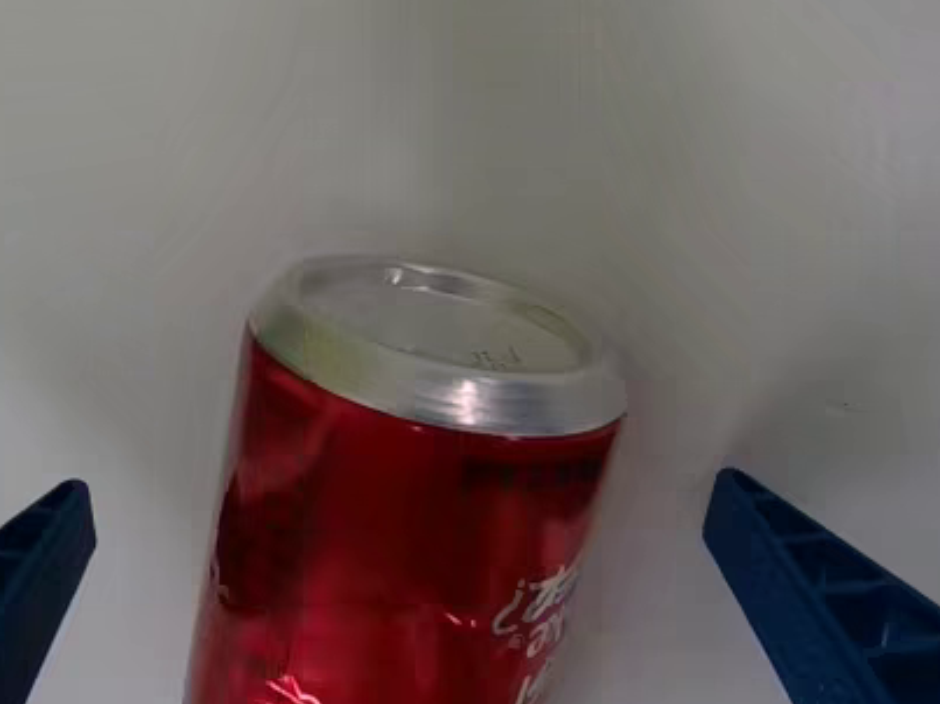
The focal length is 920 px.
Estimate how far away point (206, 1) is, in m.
0.164
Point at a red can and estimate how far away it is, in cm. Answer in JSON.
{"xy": [404, 628], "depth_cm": 10.9}
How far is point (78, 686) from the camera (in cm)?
19.8
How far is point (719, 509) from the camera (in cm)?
13.7
